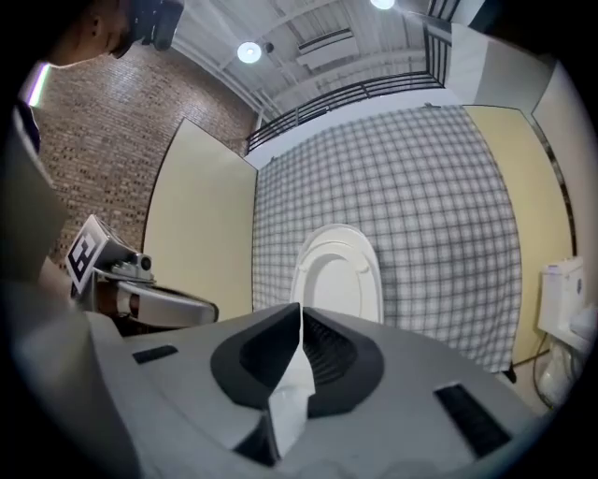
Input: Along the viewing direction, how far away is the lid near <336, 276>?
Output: Roughly 0.566 m.
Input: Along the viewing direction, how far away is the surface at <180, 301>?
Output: Roughly 0.093 m.
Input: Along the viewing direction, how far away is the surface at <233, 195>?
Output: Roughly 1.153 m.
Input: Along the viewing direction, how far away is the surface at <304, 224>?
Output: Roughly 0.950 m.
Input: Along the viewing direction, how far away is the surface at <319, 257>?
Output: Roughly 0.582 m.
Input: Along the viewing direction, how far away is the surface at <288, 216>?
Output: Roughly 1.056 m.
